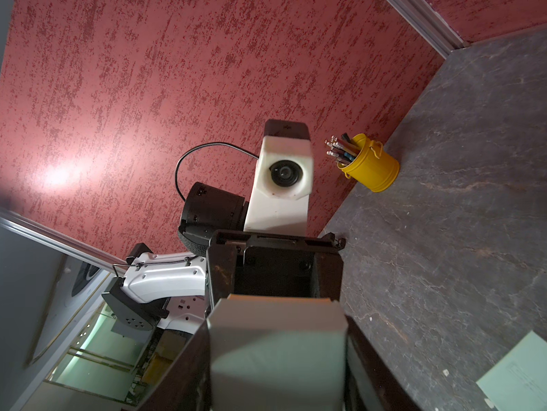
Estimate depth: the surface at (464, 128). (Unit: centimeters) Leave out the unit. 44.8
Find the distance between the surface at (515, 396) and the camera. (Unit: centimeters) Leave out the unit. 23.0
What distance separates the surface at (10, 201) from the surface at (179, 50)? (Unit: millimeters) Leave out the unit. 654
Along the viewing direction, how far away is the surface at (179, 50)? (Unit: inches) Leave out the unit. 22.1
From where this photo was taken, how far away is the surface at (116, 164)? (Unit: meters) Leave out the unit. 0.655
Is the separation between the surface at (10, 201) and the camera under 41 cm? no
